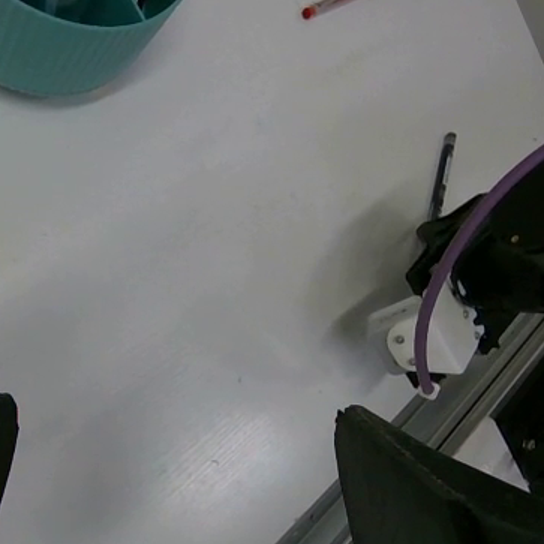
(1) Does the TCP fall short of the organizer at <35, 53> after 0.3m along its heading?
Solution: No.
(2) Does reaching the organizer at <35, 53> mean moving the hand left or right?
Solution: left
